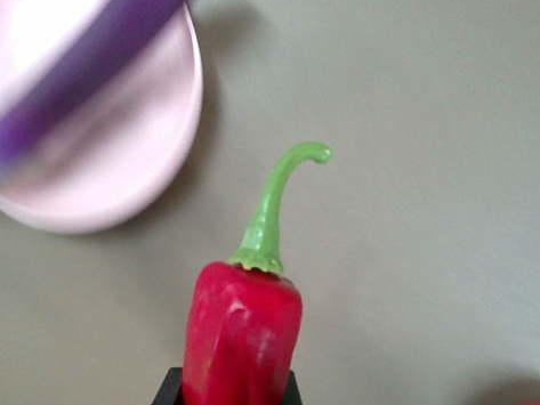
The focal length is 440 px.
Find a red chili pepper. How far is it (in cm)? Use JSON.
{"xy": [244, 322], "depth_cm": 11.5}
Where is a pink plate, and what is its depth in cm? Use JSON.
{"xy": [8, 19], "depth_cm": 32.0}
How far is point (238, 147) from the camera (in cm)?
31.0
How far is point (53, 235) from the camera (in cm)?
34.0
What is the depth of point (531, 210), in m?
0.28
